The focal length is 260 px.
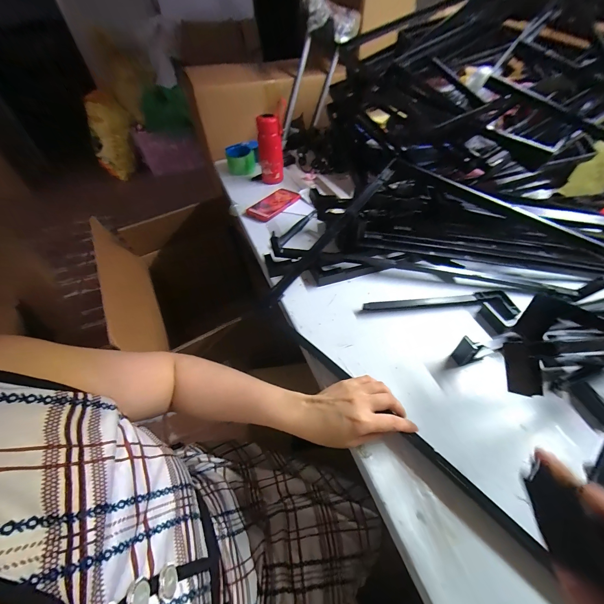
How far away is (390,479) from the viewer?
309 millimetres

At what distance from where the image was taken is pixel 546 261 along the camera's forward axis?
0.545 m

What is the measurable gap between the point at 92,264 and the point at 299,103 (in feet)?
5.897

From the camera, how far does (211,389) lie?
35.7 centimetres

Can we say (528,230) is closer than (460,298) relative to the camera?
No

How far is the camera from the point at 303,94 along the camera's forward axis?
1.008 meters

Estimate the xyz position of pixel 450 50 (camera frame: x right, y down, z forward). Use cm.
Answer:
(51.2, -86.4, 88.3)

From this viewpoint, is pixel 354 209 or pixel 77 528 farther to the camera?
pixel 354 209

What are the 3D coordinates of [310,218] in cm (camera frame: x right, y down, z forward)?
(2.2, -22.3, 68.7)

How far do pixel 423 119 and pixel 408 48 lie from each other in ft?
1.241

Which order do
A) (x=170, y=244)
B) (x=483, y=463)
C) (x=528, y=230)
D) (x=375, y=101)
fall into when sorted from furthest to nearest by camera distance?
(x=170, y=244)
(x=375, y=101)
(x=528, y=230)
(x=483, y=463)

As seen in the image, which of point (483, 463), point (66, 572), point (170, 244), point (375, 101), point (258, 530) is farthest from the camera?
point (170, 244)

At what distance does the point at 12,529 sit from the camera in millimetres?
143

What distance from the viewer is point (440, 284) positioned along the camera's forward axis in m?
0.522

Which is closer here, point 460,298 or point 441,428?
point 441,428

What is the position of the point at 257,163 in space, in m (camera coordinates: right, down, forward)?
(-0.159, -0.498, 0.922)

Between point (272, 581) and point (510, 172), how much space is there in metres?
1.022

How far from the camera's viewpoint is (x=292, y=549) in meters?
0.416

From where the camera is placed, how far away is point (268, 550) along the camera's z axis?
40.9 cm

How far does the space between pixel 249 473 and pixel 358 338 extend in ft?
1.109

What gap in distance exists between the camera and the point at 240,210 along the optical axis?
73.6 centimetres

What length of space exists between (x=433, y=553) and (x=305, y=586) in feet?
0.776

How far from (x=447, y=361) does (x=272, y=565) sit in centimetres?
41.6
